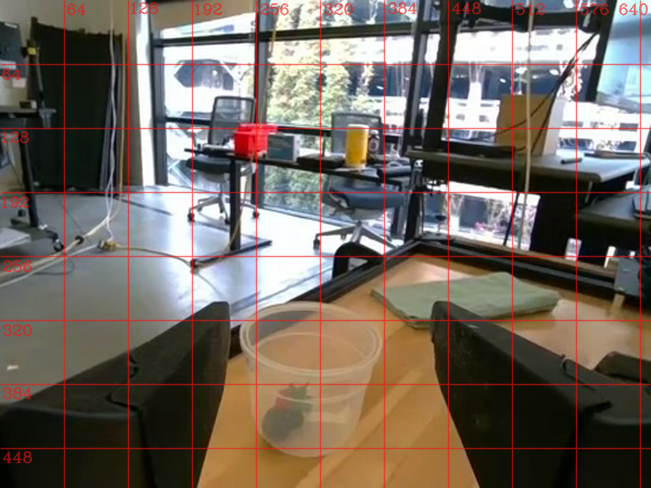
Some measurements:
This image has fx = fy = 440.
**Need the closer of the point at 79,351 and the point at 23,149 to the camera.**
point at 79,351

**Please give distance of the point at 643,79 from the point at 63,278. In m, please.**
2.8

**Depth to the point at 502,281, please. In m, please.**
0.7

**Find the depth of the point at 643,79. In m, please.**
1.2

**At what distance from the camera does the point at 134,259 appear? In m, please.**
2.9

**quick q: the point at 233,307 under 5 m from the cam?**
Yes.

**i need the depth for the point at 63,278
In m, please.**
2.5

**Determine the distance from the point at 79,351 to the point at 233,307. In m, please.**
0.8

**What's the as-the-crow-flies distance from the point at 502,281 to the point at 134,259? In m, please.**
2.7

